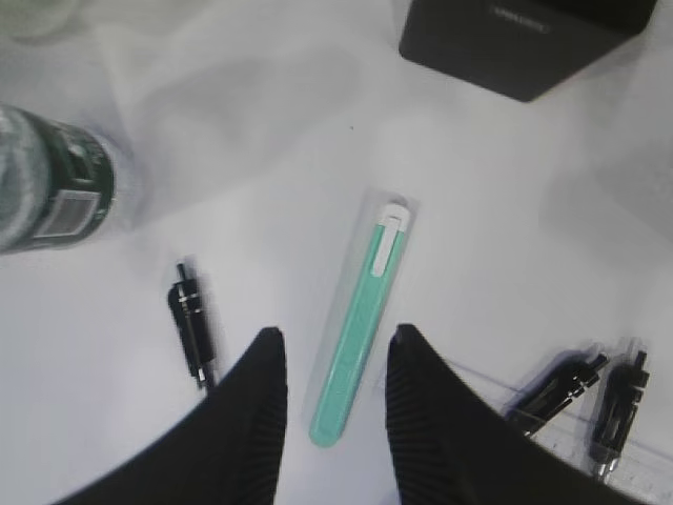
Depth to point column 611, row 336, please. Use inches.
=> I'd estimate 10.2 inches.
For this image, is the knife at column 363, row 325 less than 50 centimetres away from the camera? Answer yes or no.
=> yes
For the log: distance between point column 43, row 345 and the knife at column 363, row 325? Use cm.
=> Just about 17.0 centimetres.
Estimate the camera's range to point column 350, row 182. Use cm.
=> The depth is 26.6 centimetres.
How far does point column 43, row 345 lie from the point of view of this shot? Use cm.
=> 27.5 centimetres from the camera.
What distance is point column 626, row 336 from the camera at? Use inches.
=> Around 10.2 inches.
